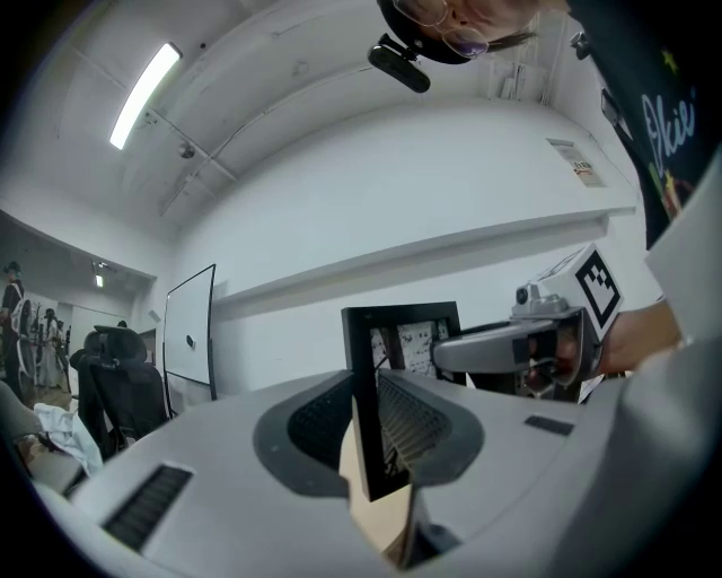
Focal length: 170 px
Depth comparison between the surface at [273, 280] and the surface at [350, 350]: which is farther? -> The surface at [273, 280].
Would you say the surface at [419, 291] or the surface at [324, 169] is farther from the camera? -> The surface at [324, 169].
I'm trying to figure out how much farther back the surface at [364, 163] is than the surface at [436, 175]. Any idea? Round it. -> 0.18 m.
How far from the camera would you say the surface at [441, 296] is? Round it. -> 0.84 m.
